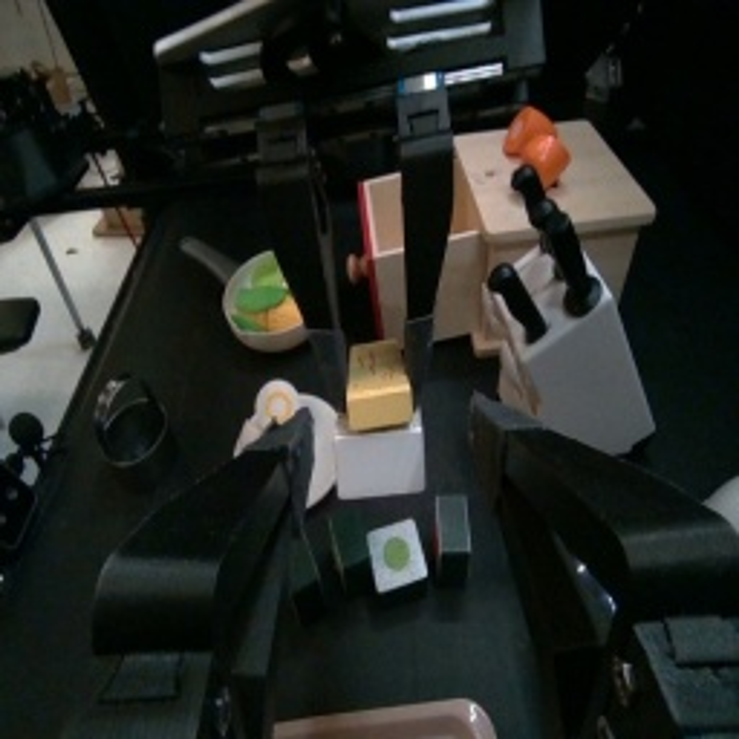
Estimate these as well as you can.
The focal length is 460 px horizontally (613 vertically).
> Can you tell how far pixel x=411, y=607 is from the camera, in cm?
33.9 centimeters
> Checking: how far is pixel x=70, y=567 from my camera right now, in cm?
38.3 centimeters
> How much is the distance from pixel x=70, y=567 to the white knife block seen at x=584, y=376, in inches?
17.2 inches
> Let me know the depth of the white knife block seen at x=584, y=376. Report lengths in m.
0.339 meters
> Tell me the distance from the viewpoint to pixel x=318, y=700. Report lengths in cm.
30.9 centimeters
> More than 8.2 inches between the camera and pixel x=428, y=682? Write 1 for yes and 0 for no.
1
